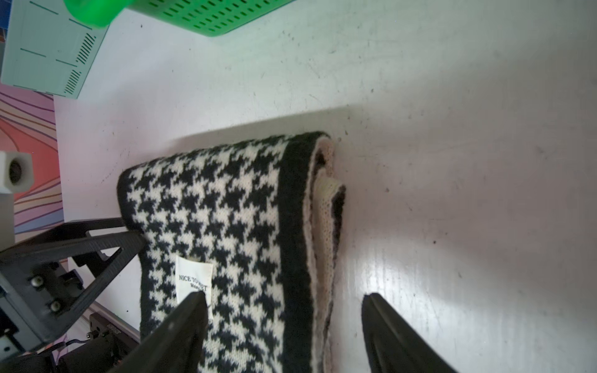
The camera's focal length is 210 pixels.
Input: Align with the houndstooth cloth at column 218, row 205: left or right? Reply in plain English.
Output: Should be left.
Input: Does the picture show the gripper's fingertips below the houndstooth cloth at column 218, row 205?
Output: Yep.
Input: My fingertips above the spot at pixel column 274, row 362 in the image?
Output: Yep.
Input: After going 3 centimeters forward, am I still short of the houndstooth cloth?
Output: Yep.
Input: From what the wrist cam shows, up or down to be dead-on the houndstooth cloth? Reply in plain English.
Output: In the picture, up.
